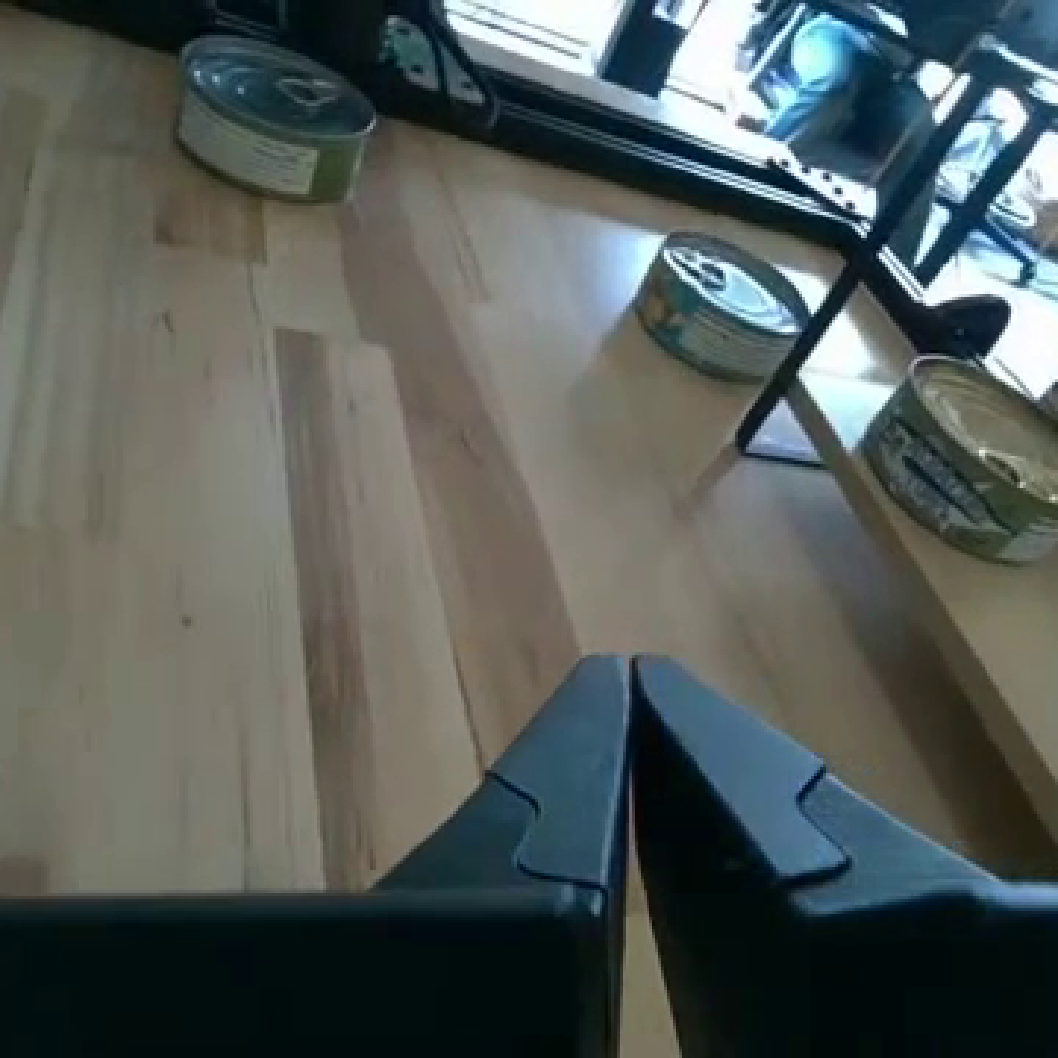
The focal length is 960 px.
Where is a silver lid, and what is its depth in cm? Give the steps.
Position in the image: (265, 83)
Endpoints: (187, 53), (370, 124)
Apparent span = √((370 - 187)² + (124 - 53)²) = 196 px
Actual span ≈ 8.4 cm
Distance from the camera = focal length × actual span / apparent span = 960 × 8.4 / 196 = 41.1 cm
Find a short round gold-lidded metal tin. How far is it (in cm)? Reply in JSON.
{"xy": [983, 468], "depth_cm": 33.5}
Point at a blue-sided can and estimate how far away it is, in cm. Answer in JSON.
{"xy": [721, 310], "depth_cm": 45.2}
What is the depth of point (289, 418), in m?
0.326
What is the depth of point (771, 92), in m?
3.208
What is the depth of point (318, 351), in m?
0.360
